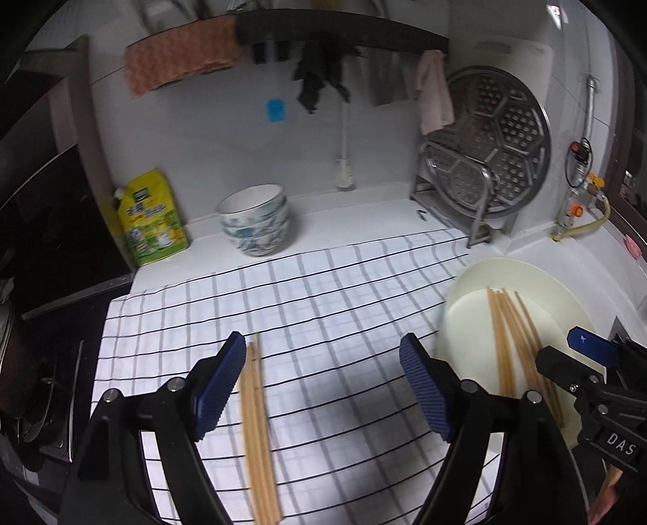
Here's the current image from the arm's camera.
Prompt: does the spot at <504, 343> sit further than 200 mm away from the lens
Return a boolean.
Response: true

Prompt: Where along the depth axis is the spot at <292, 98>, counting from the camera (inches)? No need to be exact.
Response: 14 in

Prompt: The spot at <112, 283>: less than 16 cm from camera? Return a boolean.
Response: false

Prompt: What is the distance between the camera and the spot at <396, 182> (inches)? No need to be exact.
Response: 22 in

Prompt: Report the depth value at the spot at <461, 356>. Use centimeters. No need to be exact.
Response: 25 cm

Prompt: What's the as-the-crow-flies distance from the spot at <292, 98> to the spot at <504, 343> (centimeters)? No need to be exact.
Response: 52 cm

